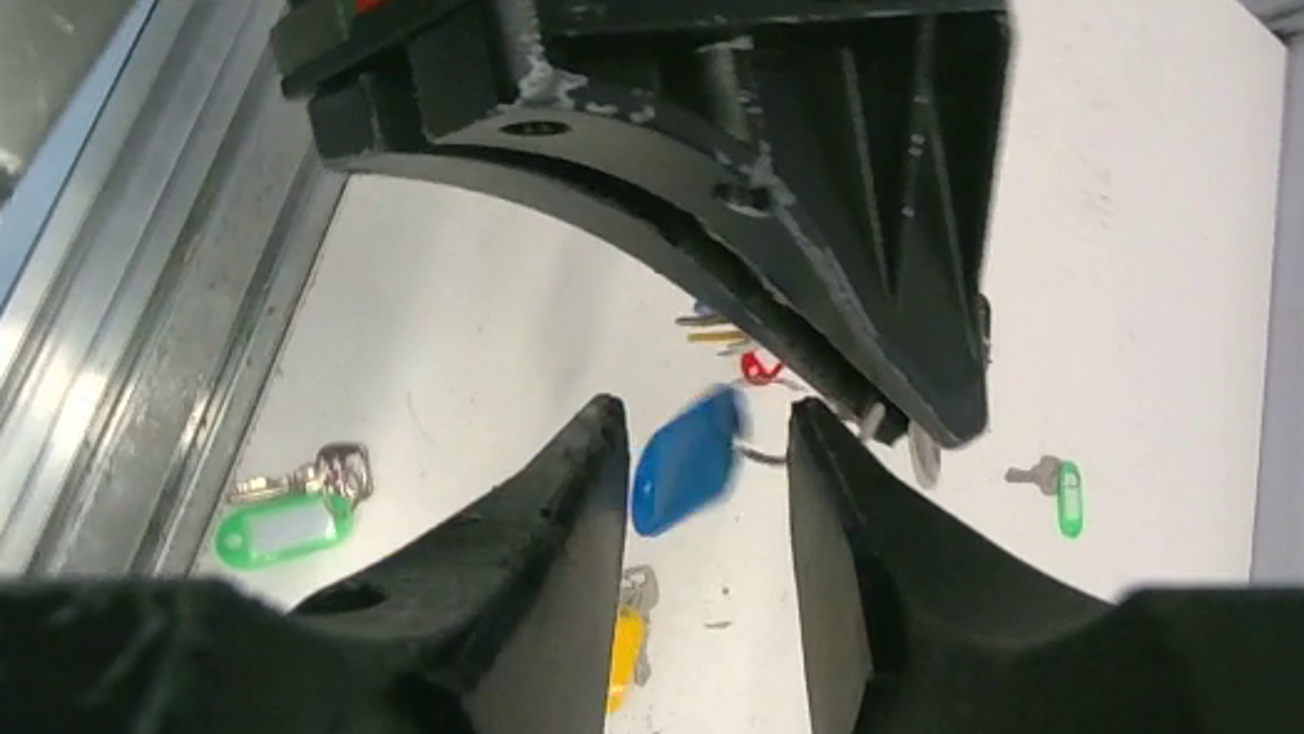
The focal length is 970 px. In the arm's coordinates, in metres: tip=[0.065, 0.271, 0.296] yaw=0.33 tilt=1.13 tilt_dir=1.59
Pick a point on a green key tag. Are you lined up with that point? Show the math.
Green key tag: at (292, 528)
Spot straight below the gripper: (328, 437)
Gap right in the picture ≈ -0.012 m
Gap up in the picture ≈ -0.035 m
Picture right, in the arm's axes = (cos(yaw), sin(yaw)) = (cos(0.33), sin(0.33)) = (0.946, 0.324)
Picture up, in the arm's axes = (-sin(yaw), cos(yaw)) = (-0.324, 0.946)
Move = gap right × picture right + gap up × picture up = -0.012 × (0.946, 0.324) + (-0.035) × (-0.324, 0.946) = (0.000, -0.037) m
New position = tip + move = (0.065, 0.271) + (0.000, -0.037) = (0.065, 0.234) m
Distance to move = √(0.000² + (-0.037)²) = 0.037 m
Lined up (within 0.02 m)? 0.037 ≥ 0.02, so no
